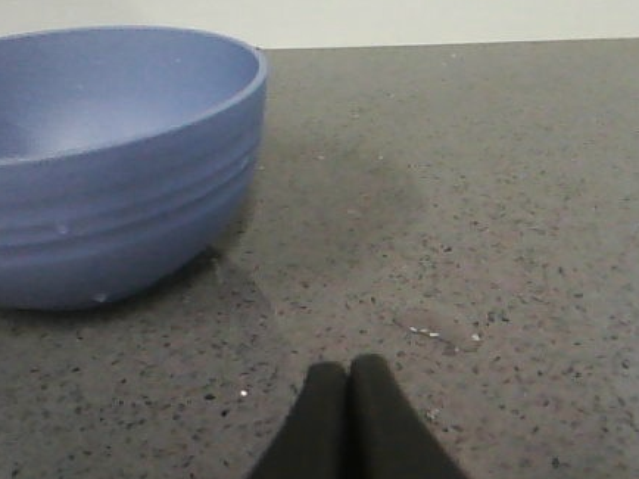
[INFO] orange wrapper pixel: Not in frame.
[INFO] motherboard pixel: Not visible.
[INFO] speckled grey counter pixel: 539,204
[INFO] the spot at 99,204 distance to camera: 0.205 m.
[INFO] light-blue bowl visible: Yes.
